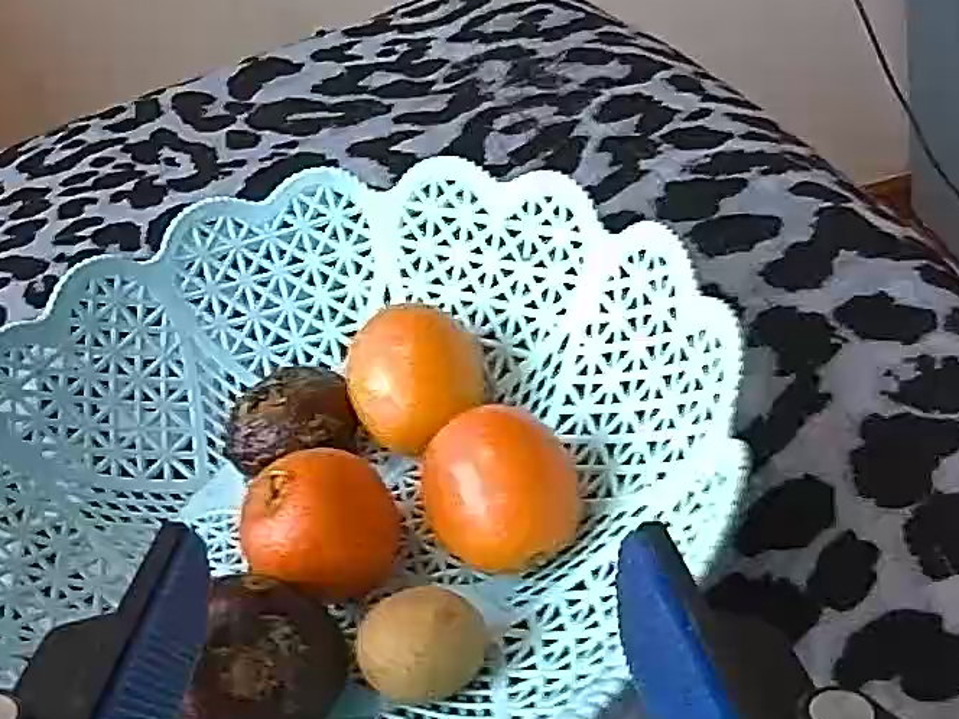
[request] Let's figure out how wide the small tan fruit seen at (426, 634) is.
[reply] The small tan fruit seen at (426, 634) has a width of 2.8 cm.
[request] Looking at this photo, what's the depth of the orange seen at (314, 517)?
[reply] The depth at the orange seen at (314, 517) is 19.9 cm.
[request] Tell me the distance between the orange seen at (314, 517) and the small tan fruit seen at (426, 634).
[reply] A straight line from the orange seen at (314, 517) to the small tan fruit seen at (426, 634) would be 3.8 cm long.
[request] Ranking the pale blue lattice basket seen at (90, 439) and the small tan fruit seen at (426, 634) by distance from the camera, which comes out farther?
[reply] Between the pale blue lattice basket seen at (90, 439) and the small tan fruit seen at (426, 634), the object deeper in the scene is the pale blue lattice basket.
